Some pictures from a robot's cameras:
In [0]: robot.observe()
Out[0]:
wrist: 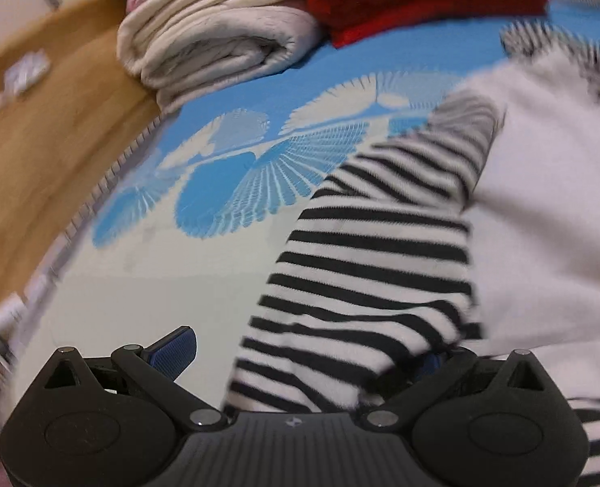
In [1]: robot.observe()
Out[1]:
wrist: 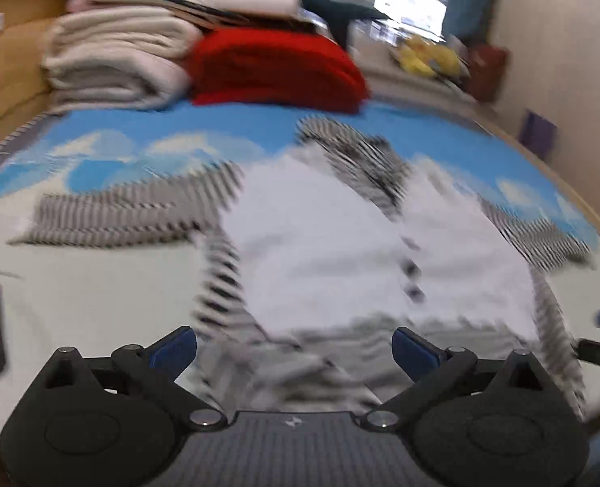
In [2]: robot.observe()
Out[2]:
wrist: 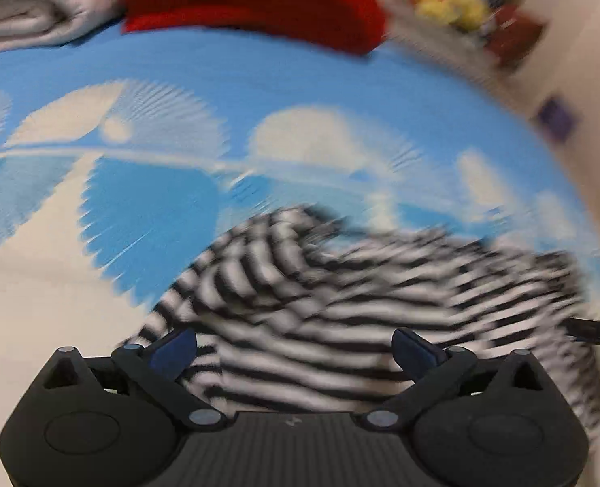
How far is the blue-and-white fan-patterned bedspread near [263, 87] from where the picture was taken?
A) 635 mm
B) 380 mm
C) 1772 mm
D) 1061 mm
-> B
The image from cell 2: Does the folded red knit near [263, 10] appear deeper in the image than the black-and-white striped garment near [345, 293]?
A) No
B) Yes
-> B
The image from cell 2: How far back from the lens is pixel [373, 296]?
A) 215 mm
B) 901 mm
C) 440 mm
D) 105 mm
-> A
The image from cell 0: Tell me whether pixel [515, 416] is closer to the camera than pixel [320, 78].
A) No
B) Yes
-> B
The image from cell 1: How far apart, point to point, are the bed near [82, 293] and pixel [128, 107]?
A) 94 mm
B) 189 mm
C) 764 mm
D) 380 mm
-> C
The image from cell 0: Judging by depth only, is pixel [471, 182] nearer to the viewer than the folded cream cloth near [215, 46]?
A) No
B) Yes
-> B
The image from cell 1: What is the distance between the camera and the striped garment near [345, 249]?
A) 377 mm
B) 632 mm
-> A
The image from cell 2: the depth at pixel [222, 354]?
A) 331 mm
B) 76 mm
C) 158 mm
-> C
